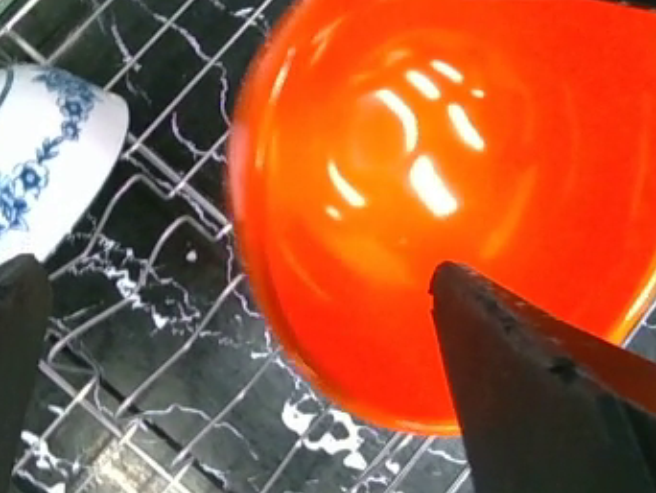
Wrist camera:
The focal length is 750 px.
Horizontally, the rack near (192, 488) is offset from the gripper to the left.
Along where the gripper points, the separation between its tips and the rack near (192, 488) is 0.041 m.
Measured along the approach axis, the fingertips are short of the orange bowl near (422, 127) by 0.046 m.
Taken left-right from the claw, the orange bowl is located 0.044 m right.
